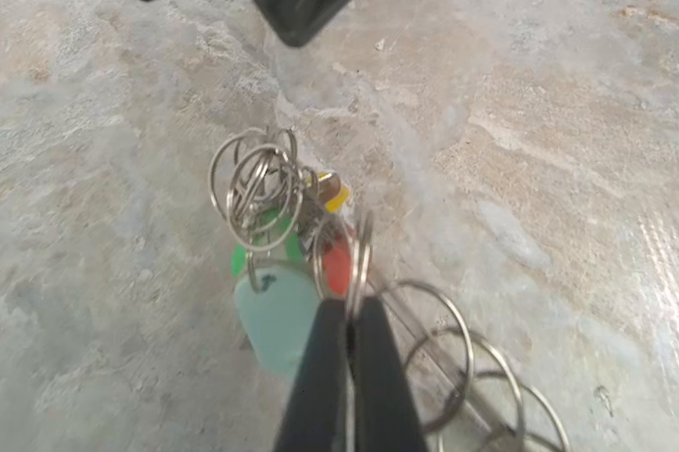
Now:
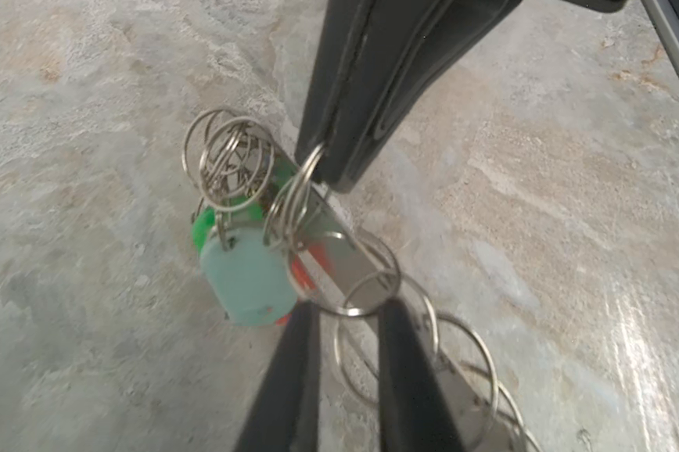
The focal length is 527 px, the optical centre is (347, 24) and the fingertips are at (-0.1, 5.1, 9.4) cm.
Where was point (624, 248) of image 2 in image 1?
[637, 194]
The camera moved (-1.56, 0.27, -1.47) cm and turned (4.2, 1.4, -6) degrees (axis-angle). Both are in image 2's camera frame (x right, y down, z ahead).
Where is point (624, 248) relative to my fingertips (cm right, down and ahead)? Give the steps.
Same point in image 1: (637, 194)
Lens distortion: small
Without the rotation = (637, 194) rotated by (-4.2, -1.4, 6) degrees = (607, 265)
Parallax in x = 607 − 624 = -17 px
Pixels from centre = 607 − 347 = 260 px
Depth = (focal length × move right − pixels from centre × move ahead) / parallax = (527 × (-1.56) − 260 × (-1.47)) / (-17) = (-822.12 − (-382.2)) / (-17) = -439.92 / (-17) = 25.9 cm
Right of the camera ≈ 13.7 cm
Down from the camera ≈ 10.3 cm
From the fingertips = (right, down, depth) − fingertips = (13.7, 10.3, 25.9) − (-0.1, 5.1, 9.4) = (13.8, 5.2, 16.5) cm
If I closed now, would that point be between the fingertips? no
